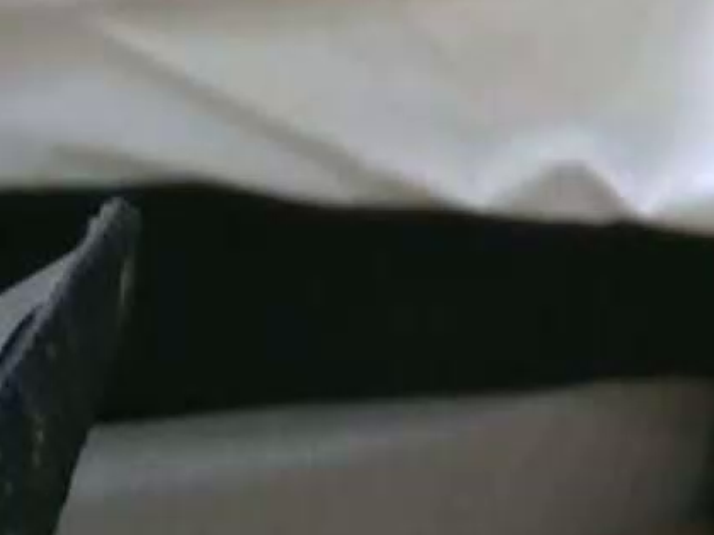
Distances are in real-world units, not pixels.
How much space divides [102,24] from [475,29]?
0.217m

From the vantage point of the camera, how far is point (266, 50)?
0.461 meters

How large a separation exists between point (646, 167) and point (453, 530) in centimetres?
26.8

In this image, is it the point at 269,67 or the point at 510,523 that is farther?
the point at 510,523

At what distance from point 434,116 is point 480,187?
0.052 meters

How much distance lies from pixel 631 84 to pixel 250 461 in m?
0.327

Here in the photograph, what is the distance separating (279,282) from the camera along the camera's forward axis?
1.765 feet

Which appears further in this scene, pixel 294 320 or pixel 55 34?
pixel 294 320

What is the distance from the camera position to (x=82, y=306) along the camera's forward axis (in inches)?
4.22

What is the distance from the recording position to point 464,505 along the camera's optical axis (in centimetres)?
67.0

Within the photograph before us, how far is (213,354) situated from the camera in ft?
1.784

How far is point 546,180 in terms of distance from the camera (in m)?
0.560

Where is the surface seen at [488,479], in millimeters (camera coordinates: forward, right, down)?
(671, 108, 130)

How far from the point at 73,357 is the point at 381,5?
39.5 cm

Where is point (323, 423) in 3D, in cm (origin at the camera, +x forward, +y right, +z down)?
(58.7, -2.2, 8.2)

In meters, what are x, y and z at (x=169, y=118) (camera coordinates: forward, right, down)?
(0.457, -0.100, -0.061)

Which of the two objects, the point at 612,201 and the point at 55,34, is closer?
the point at 55,34

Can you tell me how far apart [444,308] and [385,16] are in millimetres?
180

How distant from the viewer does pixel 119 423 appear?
54.3 cm

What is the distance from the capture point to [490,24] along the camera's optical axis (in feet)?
1.681

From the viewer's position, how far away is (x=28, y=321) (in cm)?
9.8
